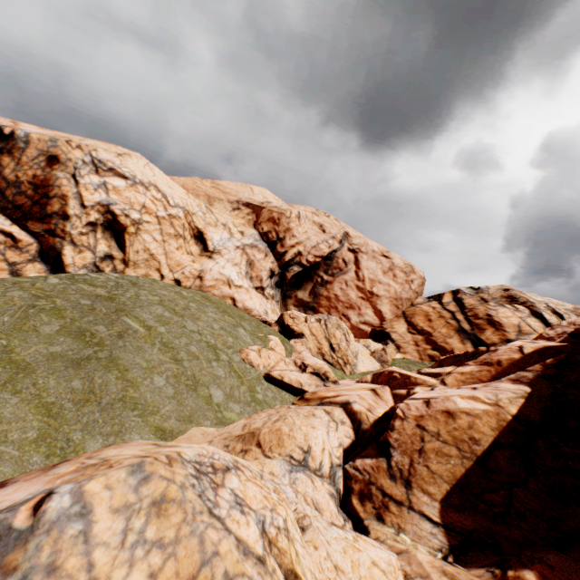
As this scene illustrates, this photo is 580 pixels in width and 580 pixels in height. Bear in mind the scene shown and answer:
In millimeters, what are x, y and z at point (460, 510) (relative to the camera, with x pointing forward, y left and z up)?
(9828, -5789, -7479)

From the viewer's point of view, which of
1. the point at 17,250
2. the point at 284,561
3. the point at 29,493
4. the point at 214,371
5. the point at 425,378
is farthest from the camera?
the point at 17,250

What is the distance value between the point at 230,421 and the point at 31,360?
9.50m

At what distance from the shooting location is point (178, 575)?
335 centimetres

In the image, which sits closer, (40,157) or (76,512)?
(76,512)

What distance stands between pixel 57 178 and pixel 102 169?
3.49 m

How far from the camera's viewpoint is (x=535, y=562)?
7.45m

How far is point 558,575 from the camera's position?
7035mm

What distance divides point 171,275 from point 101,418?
18.8 meters

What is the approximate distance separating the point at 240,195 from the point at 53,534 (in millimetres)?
46900

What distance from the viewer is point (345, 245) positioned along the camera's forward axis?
42.5 meters

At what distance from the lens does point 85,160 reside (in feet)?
78.8

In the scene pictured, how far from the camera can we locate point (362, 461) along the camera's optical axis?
1166 cm

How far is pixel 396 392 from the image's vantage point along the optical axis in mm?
18719

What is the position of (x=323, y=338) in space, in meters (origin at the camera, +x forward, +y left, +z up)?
(28.59, -3.26, -4.78)

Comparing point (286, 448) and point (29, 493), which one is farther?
point (286, 448)

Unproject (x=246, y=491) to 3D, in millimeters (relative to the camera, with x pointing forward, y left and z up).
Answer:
(5180, 785, -3602)

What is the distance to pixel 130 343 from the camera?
16.1m

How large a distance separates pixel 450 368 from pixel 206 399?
1632cm

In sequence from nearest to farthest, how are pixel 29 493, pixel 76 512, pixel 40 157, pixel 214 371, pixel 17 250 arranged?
pixel 76 512, pixel 29 493, pixel 214 371, pixel 17 250, pixel 40 157

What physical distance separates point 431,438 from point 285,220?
3200 centimetres

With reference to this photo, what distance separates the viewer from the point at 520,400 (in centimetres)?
1234

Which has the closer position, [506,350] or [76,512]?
[76,512]
